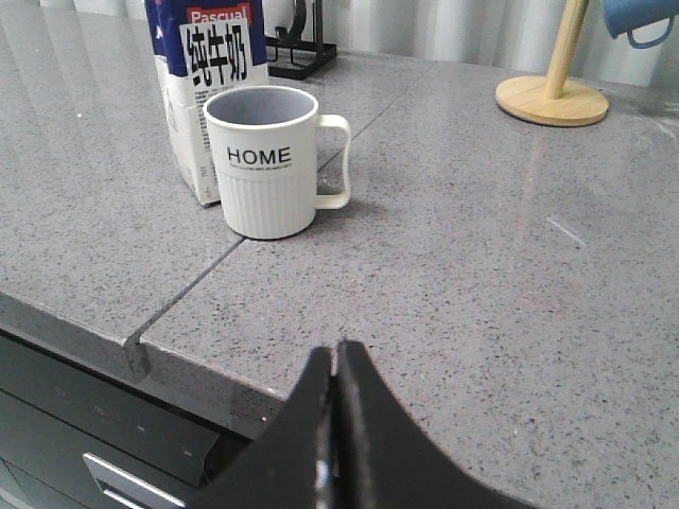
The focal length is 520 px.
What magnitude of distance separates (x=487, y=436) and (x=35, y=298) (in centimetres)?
29.9

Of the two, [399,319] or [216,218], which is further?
[216,218]

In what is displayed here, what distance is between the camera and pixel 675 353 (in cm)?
31.3

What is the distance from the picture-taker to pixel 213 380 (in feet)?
1.014

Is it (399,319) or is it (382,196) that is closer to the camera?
(399,319)

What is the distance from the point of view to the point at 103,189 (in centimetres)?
47.0

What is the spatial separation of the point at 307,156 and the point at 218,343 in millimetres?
145

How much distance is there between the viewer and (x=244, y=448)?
0.370 m

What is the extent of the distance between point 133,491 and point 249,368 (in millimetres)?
320

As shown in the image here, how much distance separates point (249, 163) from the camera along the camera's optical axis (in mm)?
361

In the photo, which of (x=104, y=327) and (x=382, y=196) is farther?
(x=382, y=196)

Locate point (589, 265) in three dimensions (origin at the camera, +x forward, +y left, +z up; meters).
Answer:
(0.379, -0.182, -0.017)

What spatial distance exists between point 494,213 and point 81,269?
1.061ft

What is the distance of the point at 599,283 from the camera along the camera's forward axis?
36.4 cm

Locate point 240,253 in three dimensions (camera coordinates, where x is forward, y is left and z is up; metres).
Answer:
(0.393, 0.072, -0.009)

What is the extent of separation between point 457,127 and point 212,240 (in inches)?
12.23

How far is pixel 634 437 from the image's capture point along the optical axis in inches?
10.56

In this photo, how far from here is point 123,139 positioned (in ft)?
1.814

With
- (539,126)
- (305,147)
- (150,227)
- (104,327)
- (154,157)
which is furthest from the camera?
(539,126)

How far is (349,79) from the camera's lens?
0.703 meters

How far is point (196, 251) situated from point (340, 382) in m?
0.319

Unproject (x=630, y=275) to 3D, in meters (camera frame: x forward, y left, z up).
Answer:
(0.371, -0.207, -0.023)

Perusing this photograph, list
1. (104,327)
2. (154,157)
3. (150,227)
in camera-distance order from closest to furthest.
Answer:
1. (104,327)
2. (150,227)
3. (154,157)
